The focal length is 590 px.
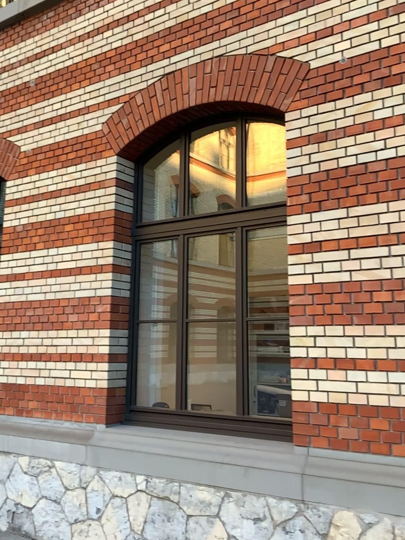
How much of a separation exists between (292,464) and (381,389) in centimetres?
75

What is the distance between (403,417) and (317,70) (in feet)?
7.93

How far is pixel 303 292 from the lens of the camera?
13.3ft

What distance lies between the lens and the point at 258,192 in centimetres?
469

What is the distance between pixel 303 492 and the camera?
381cm

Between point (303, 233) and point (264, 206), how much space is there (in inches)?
24.9

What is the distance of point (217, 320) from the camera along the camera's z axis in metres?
4.83

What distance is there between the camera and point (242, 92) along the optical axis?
179 inches

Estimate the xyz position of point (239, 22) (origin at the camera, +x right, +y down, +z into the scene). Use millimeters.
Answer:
(301, -1997, 4655)

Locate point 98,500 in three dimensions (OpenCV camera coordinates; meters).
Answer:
(-0.81, 1.78, 4.70)

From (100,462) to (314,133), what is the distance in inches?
118

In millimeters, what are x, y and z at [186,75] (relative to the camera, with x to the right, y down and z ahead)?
(-132, -1635, 4870)

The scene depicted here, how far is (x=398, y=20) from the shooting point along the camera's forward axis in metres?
3.87

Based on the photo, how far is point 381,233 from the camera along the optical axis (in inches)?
149

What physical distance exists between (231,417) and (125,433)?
84 cm

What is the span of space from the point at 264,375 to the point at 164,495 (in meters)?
1.12

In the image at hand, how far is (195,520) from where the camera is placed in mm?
4235

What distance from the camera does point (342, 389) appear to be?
12.6 ft
